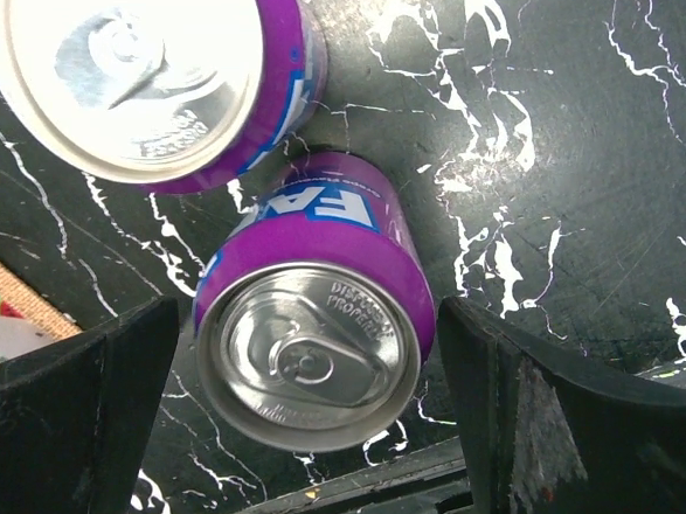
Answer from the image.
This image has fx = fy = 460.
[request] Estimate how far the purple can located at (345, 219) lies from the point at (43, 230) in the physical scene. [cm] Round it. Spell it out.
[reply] Nineteen centimetres.
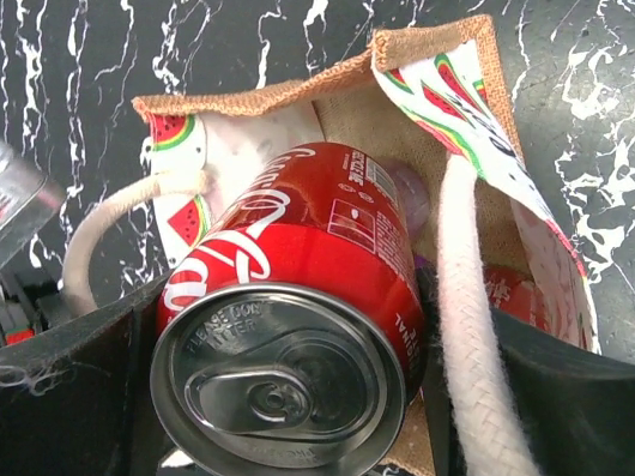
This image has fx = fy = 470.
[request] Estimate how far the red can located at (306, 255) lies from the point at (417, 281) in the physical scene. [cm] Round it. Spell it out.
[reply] Five centimetres.
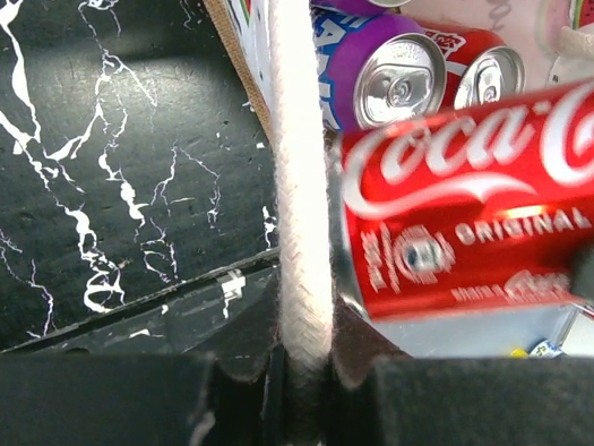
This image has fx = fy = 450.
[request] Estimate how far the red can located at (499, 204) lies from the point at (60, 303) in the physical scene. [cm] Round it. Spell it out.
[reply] Thirty centimetres.
